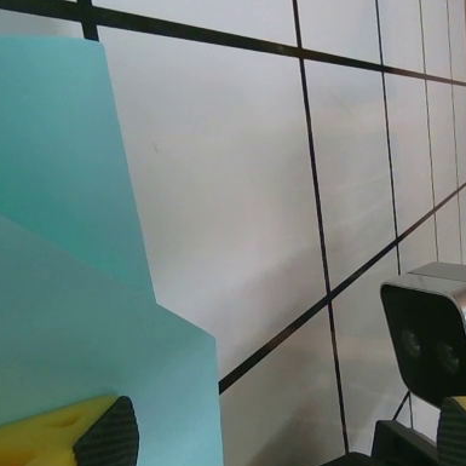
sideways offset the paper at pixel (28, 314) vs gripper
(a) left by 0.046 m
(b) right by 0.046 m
(a) left by 0.046 m

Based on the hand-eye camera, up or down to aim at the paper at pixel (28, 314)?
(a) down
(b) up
(b) up

